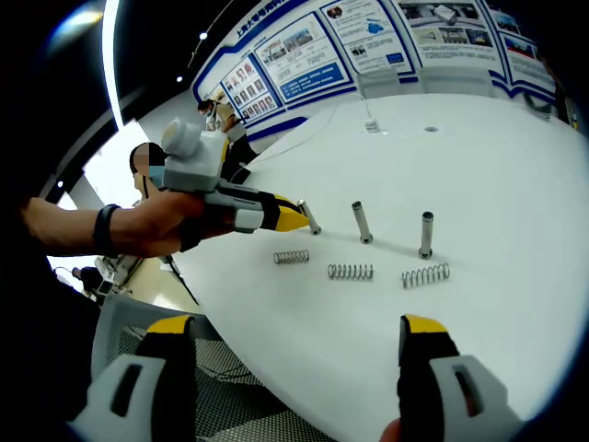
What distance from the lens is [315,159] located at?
493 mm

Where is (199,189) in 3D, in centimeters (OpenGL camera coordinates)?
(-10.1, 4.0, -17.7)

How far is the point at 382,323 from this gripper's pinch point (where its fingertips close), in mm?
86

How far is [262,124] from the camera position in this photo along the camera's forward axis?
10.253 ft

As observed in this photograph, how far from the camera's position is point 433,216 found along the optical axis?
0.145 m

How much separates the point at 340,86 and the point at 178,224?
2.467 meters

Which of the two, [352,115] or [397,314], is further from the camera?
[352,115]

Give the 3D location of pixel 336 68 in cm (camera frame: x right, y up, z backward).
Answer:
(44.5, 186.1, -166.1)

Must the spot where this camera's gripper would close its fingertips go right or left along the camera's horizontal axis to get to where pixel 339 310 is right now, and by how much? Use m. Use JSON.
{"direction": "right", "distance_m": 0.039}

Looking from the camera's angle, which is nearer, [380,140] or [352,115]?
[380,140]

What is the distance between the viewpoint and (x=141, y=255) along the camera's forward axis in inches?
6.36

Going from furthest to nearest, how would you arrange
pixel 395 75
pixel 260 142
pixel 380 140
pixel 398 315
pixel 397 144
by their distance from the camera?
1. pixel 260 142
2. pixel 395 75
3. pixel 380 140
4. pixel 397 144
5. pixel 398 315

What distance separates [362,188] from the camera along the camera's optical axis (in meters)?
0.317

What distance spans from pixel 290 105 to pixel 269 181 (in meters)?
2.606

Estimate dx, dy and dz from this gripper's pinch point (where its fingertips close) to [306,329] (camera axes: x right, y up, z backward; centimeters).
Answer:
(0.5, -4.5, -6.1)

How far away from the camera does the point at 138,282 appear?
255.4 cm

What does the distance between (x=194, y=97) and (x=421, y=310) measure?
5442 mm

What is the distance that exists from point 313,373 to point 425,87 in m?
1.169

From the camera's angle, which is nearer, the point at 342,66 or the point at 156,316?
the point at 156,316

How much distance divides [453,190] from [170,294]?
96.39 inches

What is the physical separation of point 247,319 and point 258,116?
11.663ft

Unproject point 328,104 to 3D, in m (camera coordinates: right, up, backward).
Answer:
(0.392, 1.624, -2.154)

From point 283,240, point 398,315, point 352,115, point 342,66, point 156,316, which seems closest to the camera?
point 398,315

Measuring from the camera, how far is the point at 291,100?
2.403 m

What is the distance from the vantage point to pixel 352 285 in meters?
0.200

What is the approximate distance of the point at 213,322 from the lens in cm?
24.5

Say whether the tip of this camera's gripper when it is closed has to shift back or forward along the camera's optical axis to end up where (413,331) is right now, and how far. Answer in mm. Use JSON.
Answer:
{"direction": "back", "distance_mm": 48}
